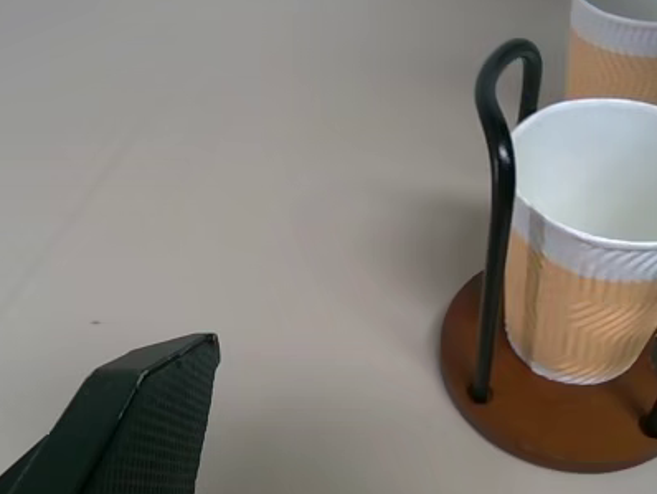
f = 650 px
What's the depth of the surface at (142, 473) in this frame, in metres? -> about 0.073 metres
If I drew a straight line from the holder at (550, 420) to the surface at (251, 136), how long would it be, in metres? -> about 0.240 metres
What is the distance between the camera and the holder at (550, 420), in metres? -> about 0.234 metres
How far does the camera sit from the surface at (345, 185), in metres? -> about 0.352 metres
